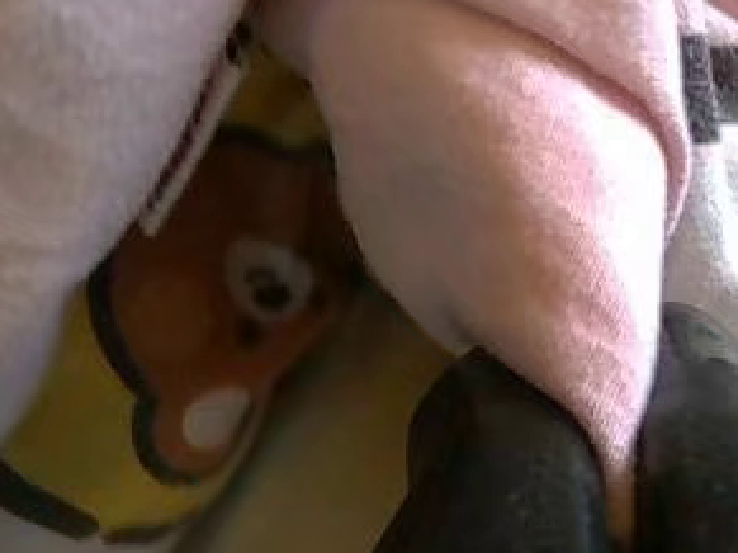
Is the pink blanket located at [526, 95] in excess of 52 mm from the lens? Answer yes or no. yes
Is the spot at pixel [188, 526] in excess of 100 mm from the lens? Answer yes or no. yes
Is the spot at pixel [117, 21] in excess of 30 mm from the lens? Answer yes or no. yes
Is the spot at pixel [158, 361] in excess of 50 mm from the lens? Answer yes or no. yes
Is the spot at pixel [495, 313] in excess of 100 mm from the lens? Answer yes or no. no
